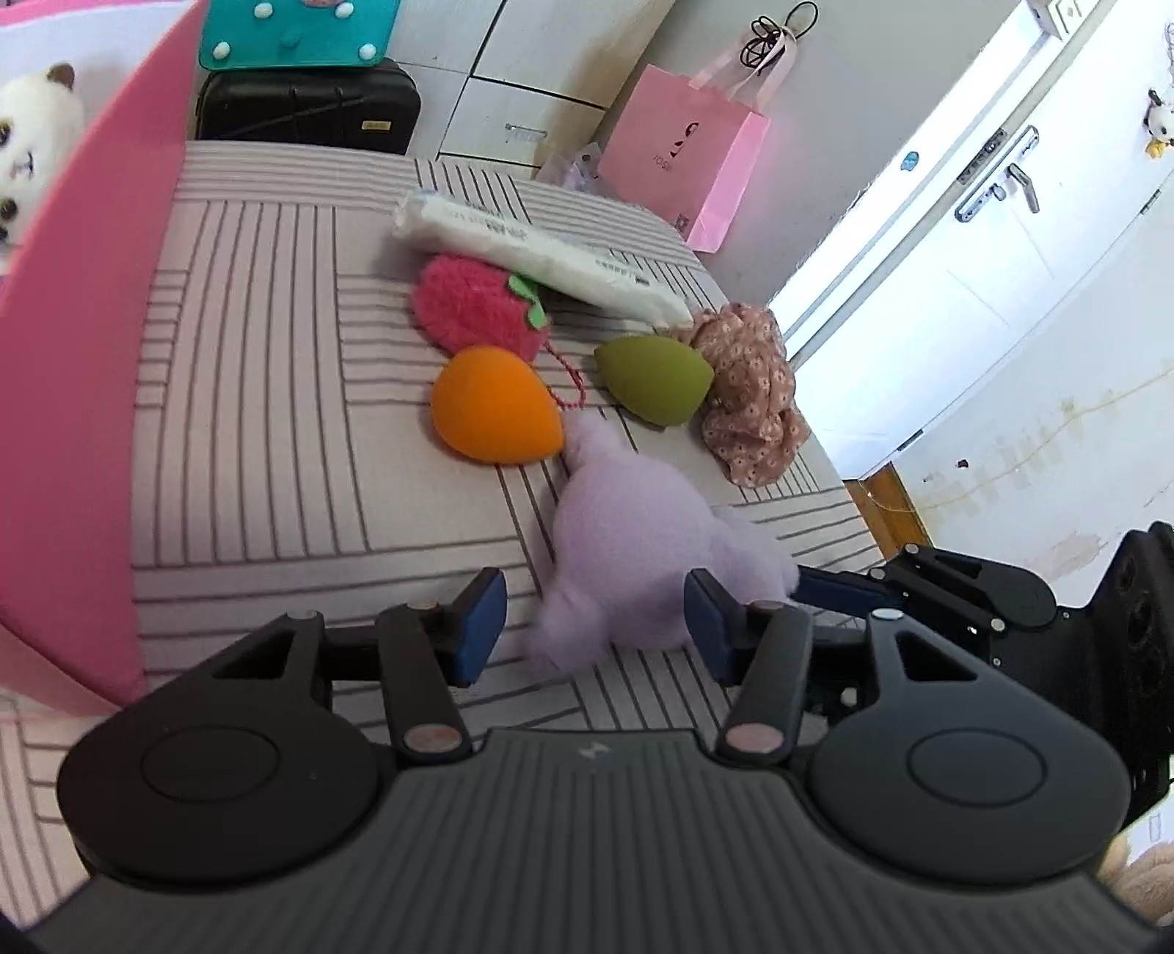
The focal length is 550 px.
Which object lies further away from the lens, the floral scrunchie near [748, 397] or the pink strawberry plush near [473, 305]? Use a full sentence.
Measured from the camera, the farther of the floral scrunchie near [748, 397] and the pink strawberry plush near [473, 305] is the floral scrunchie.

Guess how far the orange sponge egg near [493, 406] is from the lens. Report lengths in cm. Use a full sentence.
The estimated depth of the orange sponge egg near [493, 406] from the camera is 17.5 cm.

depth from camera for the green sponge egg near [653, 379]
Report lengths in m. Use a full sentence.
The estimated depth of the green sponge egg near [653, 379] from the camera is 0.234 m.

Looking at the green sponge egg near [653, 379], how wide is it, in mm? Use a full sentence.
The true width of the green sponge egg near [653, 379] is 53 mm.

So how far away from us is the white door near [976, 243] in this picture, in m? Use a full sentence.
The z-distance from the camera to the white door near [976, 243] is 0.710 m.

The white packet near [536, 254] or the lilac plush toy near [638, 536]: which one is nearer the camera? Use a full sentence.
Checking the white packet near [536, 254] against the lilac plush toy near [638, 536], the one with less depth is the lilac plush toy.

